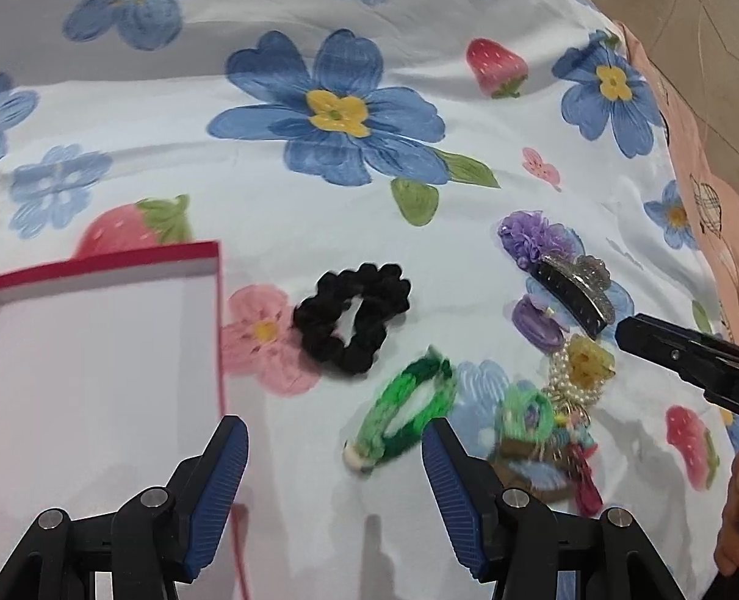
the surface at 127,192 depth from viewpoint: 263 mm
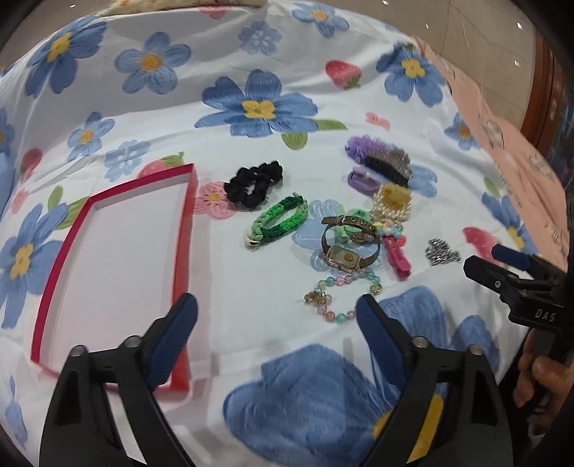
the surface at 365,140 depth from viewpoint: 354 mm
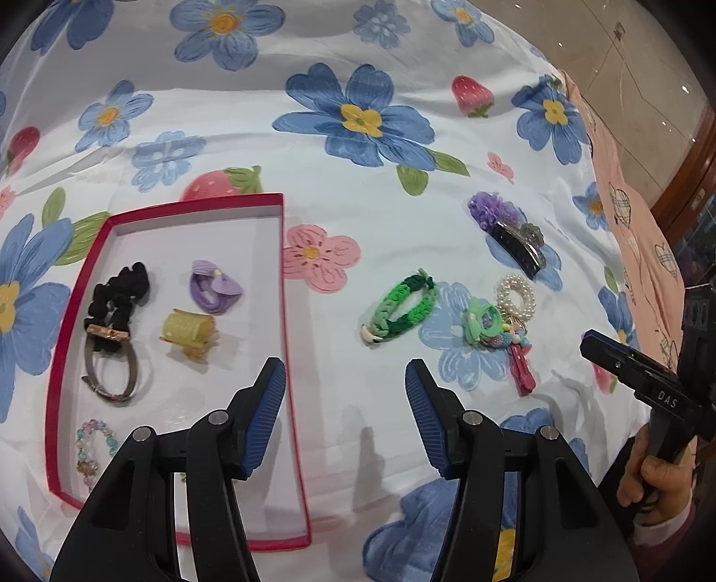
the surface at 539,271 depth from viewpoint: 322 mm
